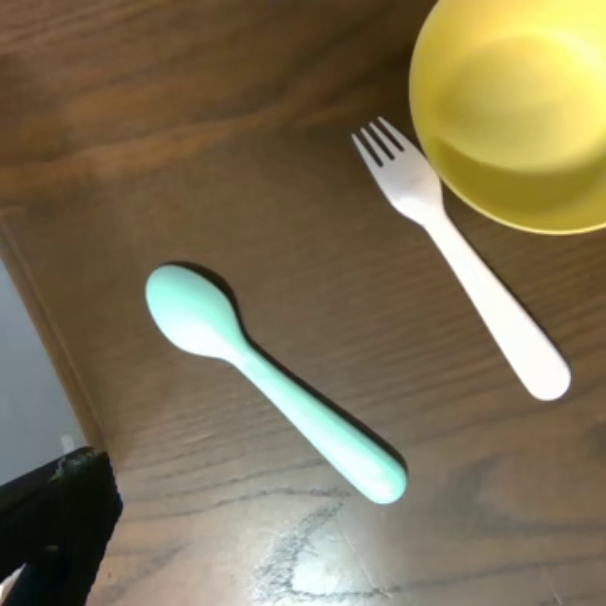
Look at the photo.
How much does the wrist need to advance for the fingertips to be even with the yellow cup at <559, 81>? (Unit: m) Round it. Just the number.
0.21
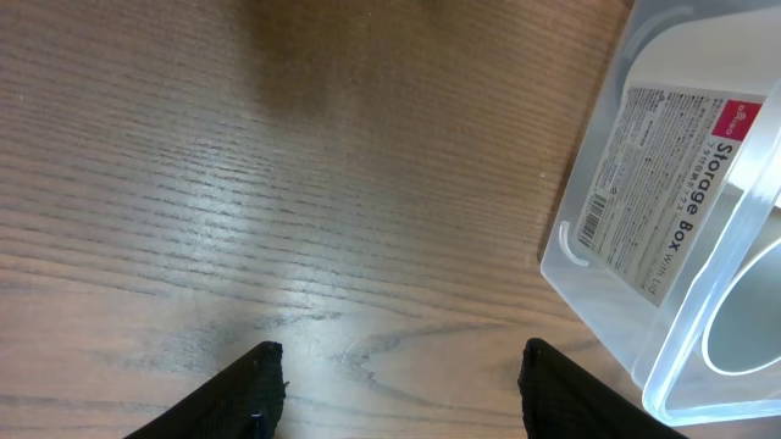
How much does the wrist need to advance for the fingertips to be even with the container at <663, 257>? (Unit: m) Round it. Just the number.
0.05
